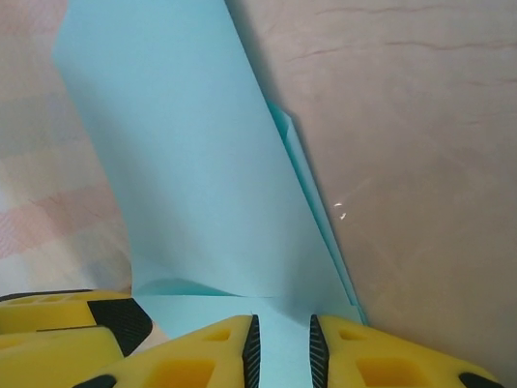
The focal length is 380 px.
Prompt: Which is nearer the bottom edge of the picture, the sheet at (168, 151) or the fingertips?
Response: The fingertips.

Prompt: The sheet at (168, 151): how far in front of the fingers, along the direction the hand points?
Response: Approximately 1.5 inches.

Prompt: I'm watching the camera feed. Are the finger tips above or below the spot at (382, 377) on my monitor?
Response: Above.

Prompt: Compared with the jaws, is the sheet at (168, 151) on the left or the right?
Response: Left.

